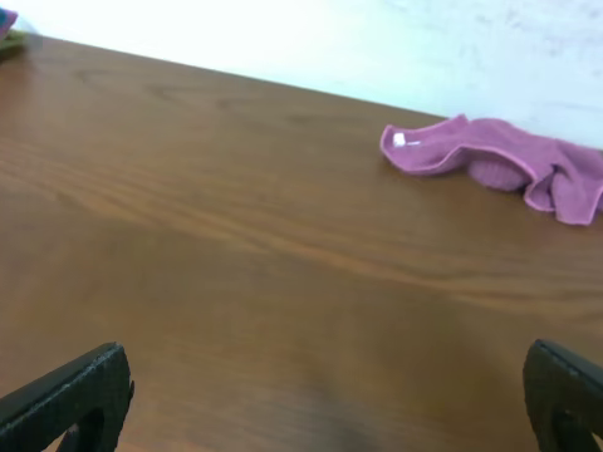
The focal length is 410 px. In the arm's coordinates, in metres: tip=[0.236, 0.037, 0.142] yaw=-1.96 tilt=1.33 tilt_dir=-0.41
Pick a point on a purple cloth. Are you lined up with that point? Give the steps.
Purple cloth: at (513, 158)
Where the gripper would land, going straight down: below the picture
Error right in the picture ≈ 0.211 m
Error up in the picture ≈ 0.327 m
Picture right, in the arm's axes = (cos(yaw), sin(yaw)) = (cos(-1.96), sin(-1.96)) = (-0.379, -0.925)
Picture up, in the arm's axes = (-sin(yaw), cos(yaw)) = (0.925, -0.379)
Move = error right × picture right + error up × picture up = 0.211 × (-0.379, -0.925) + 0.327 × (0.925, -0.379) = (0.223, -0.319) m
Goal = tip + move = (0.236, 0.037) + (0.223, -0.319) = (0.459, -0.282) m
Length of the move = √(0.223² + (-0.319)²) = 0.389 m
Lined up (within 0.02 m)? 0.389 ≥ 0.02, so no
